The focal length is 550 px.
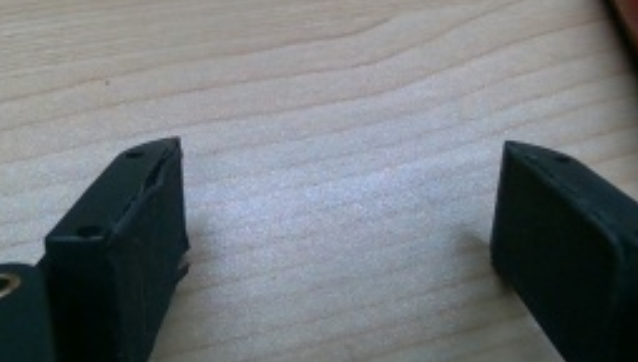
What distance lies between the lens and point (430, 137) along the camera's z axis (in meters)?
0.122

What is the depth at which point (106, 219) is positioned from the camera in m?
0.066

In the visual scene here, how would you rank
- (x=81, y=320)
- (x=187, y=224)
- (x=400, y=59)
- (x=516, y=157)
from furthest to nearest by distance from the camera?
(x=400, y=59), (x=187, y=224), (x=516, y=157), (x=81, y=320)

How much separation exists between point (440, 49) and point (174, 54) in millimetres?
65

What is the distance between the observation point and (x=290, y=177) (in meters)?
0.116

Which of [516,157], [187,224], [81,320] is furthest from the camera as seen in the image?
[187,224]

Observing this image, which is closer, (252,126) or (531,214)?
(531,214)

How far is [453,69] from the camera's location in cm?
13.1

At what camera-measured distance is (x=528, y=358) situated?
0.336 feet

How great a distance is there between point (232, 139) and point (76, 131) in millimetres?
35

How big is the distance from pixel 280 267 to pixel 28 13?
0.092 meters

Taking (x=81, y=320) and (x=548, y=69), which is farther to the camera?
(x=548, y=69)

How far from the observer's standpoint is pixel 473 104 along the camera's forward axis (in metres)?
0.127

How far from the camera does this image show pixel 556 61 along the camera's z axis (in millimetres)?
134

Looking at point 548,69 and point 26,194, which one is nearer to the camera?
point 26,194

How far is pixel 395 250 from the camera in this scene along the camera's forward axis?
110 millimetres

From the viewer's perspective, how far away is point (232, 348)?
100 mm

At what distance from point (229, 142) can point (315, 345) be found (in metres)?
0.046

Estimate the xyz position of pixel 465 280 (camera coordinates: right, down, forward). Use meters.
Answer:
(0.028, 0.019, 0.108)

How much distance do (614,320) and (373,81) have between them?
0.076 meters

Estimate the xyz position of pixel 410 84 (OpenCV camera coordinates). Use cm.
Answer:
(2.1, -2.3, 12.8)

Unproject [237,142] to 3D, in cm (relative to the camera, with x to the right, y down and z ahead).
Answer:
(-1.8, -0.9, 11.9)

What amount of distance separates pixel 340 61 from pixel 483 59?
0.115 ft
